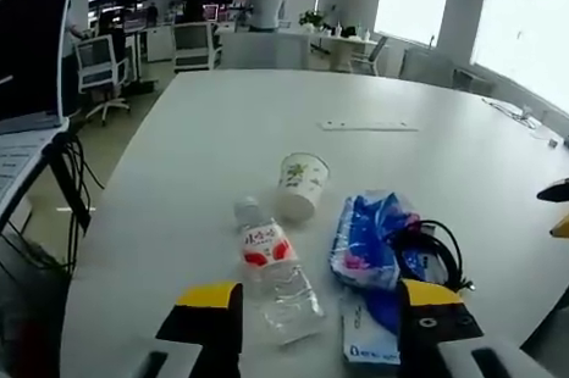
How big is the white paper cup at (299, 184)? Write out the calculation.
Physical span ≈ 9.7 cm
Opposite edges: (288, 218), (310, 153)
Span in pixels = √((310 - 288)² + (218 - 153)²) = 69 px
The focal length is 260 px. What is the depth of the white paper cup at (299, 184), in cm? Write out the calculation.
Distance = focal length · physical span / span in pixels = 260 · 9.7 / 69 = 36.6 cm
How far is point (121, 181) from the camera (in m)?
0.35
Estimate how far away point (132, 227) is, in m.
0.28
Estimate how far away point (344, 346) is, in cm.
19.7
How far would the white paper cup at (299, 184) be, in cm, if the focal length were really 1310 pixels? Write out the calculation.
Distance = focal length · physical span / span in pixels = 1310 · 9.7 / 69 = 184.2 cm
